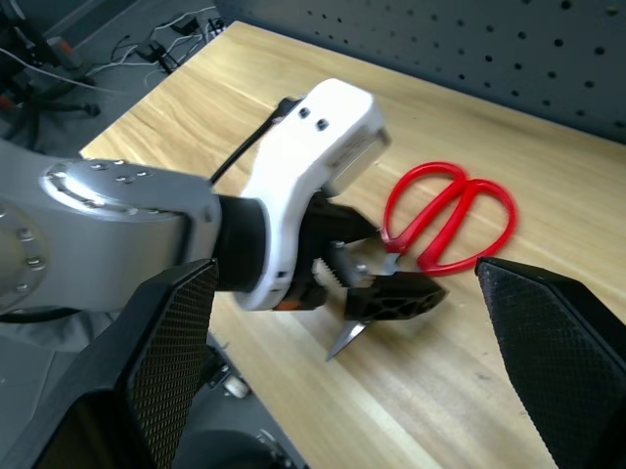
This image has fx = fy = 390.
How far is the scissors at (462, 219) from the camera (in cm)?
26.9
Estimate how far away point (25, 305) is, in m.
0.141
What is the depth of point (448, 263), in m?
0.266
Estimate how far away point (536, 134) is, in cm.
30.0
